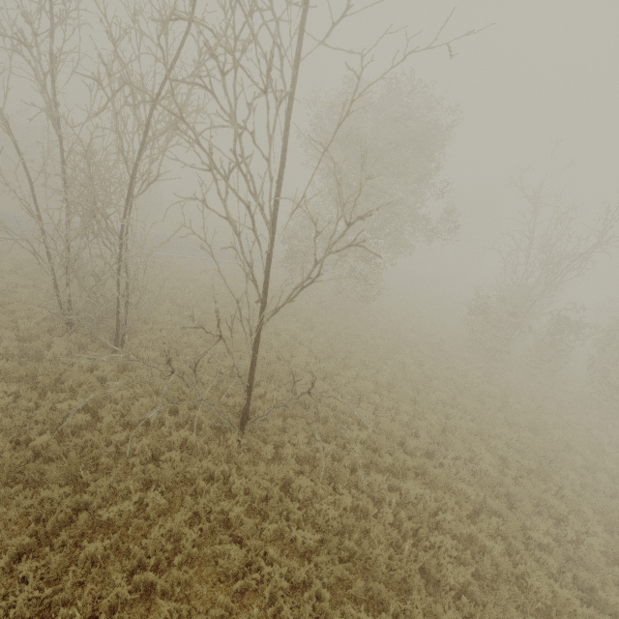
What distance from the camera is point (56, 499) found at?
602 cm

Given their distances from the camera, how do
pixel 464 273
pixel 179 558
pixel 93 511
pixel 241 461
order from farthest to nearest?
1. pixel 464 273
2. pixel 241 461
3. pixel 93 511
4. pixel 179 558

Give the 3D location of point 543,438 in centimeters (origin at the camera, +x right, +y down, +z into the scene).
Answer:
(937, 518, 1241)

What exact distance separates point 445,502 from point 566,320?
14570 mm

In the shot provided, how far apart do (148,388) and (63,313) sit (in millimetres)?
4844

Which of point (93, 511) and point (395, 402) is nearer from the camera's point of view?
point (93, 511)

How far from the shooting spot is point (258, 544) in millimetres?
6340

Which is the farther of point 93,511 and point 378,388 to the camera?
point 378,388

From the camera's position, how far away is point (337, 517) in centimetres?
701

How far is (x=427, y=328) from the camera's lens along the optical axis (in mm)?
21188

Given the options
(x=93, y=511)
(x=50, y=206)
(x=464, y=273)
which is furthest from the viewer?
(x=464, y=273)

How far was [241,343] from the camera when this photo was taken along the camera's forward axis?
1381cm

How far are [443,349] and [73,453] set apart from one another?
714 inches

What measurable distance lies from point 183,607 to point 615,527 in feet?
37.8

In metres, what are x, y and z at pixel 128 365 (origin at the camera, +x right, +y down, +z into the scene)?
(-6.25, 1.92, 10.67)

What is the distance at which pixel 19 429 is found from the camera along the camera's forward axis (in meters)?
7.21

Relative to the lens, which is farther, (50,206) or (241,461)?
(50,206)

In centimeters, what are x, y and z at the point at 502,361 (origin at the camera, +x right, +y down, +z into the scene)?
(1188, 319, 1906)

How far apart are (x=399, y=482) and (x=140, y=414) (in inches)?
292

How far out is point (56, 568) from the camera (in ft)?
17.1

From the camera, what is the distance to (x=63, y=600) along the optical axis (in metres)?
5.01

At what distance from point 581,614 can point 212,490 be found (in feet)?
25.9

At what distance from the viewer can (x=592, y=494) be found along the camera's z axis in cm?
1012
